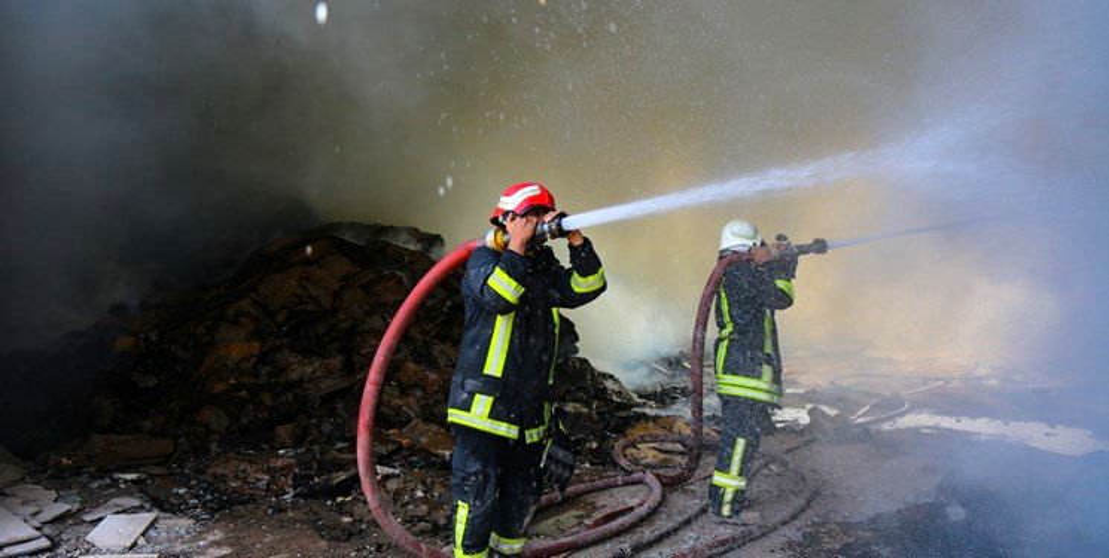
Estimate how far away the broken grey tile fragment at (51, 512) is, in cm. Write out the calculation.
Opposite edges: (34, 523), (72, 504)
Physical size ≈ 24.9 cm
Apparent size = sqrt((72 - 34)^2 + (523 - 504)^2) = 42 px
Focal length ≈ 650 px
Distance from the camera = focal length * physical size / apparent size = 650 * 24.9 / 42 = 385.4 cm
